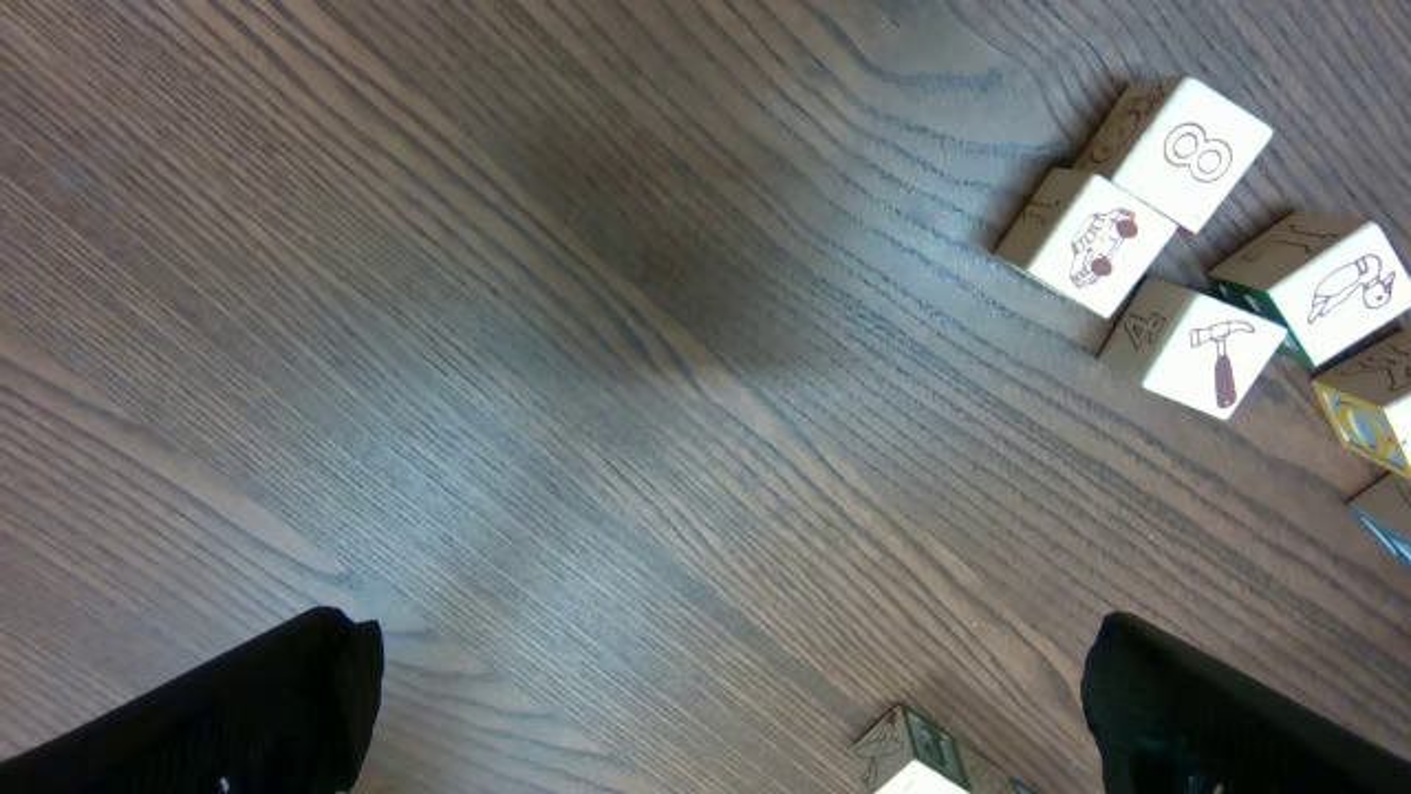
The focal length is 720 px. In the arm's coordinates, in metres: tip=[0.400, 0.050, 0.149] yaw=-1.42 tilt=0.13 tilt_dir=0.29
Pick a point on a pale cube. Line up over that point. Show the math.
Pale cube: at (1178, 144)
Going straight down, the gripper lands at: (714, 350)
Error right in the image ≈ 0.122 m
Error up in the image ≈ 0.066 m
Image right, in the arm's axes = (cos(yaw), sin(yaw)) = (cos(-1.42), sin(-1.42)) = (0.150, -0.989)
Image up, in the arm's axes = (-sin(yaw), cos(yaw)) = (0.989, 0.150)
Move = error right × image right + error up × image up = 0.122 × (0.150, -0.989) + 0.066 × (0.989, 0.150) = (0.084, -0.111) m
New position = tip + move = (0.400, 0.050) + (0.084, -0.111) = (0.484, -0.061) m
Distance to move = √(0.084² + (-0.111)²) = 0.139 m
Already lined up (within 0.02 m)? 0.139 ≥ 0.02, so no
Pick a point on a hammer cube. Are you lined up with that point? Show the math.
Hammer cube: at (1193, 345)
Going straight down, the gripper lands at: (714, 350)
Error right in the image ≈ 0.139 m
Error up in the image ≈ 0.012 m
Image right, in the arm's axes = (cos(yaw), sin(yaw)) = (cos(-1.42), sin(-1.42)) = (0.150, -0.989)
Image up, in the arm's axes = (-sin(yaw), cos(yaw)) = (0.989, 0.150)
Move = error right × image right + error up × image up = 0.139 × (0.150, -0.989) + 0.012 × (0.989, 0.150) = (0.033, -0.136) m
New position = tip + move = (0.400, 0.050) + (0.033, -0.136) = (0.433, -0.086) m
Distance to move = √(0.033² + (-0.136)²) = 0.140 m
Lined up (within 0.02 m)? 0.140 ≥ 0.02, so no
